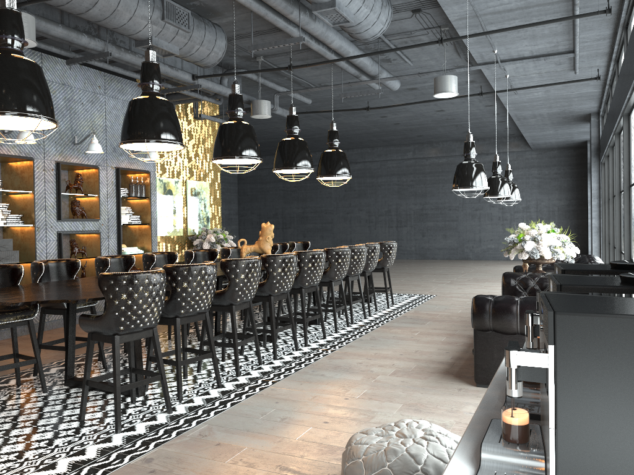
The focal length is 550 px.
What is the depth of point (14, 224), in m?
7.22
